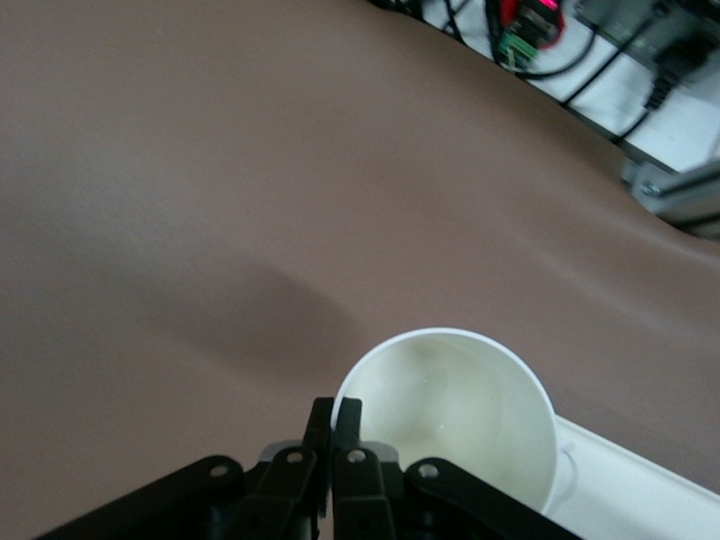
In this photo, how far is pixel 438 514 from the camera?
102 millimetres

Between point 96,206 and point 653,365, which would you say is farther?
point 653,365

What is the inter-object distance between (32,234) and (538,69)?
0.40 meters

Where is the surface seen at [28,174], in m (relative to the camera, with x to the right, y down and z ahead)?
(-0.239, -0.071, 0.308)

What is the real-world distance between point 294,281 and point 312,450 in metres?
0.20

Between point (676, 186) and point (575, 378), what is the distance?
0.529 ft

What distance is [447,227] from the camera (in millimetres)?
330

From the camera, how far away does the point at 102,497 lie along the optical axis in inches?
11.50

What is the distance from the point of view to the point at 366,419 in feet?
0.66

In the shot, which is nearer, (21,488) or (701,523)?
(21,488)

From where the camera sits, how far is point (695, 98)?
358 millimetres

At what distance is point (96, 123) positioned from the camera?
1.035 ft

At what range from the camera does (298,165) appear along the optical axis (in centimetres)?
32.5

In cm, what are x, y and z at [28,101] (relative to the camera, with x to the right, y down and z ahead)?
(-24.2, -12.5, 31.3)

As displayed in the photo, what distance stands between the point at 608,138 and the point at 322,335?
279mm

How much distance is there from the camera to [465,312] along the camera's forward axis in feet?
1.07

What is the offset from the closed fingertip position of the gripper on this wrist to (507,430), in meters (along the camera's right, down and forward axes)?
(0.066, -0.003, 0.002)

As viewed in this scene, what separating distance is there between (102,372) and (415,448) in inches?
8.96

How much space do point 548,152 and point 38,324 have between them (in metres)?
0.40

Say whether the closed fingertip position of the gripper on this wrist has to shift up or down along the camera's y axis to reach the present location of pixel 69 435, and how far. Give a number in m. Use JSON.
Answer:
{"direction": "down", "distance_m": 0.047}

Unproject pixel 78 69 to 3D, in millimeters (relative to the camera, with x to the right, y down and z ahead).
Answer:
(-210, -151, 318)

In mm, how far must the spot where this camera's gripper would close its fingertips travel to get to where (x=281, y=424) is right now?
156

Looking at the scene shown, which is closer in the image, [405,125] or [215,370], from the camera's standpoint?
[215,370]

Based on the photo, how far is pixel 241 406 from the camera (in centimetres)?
30.6

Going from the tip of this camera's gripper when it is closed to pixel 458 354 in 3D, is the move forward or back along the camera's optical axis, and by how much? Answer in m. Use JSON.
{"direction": "forward", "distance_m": 0.022}
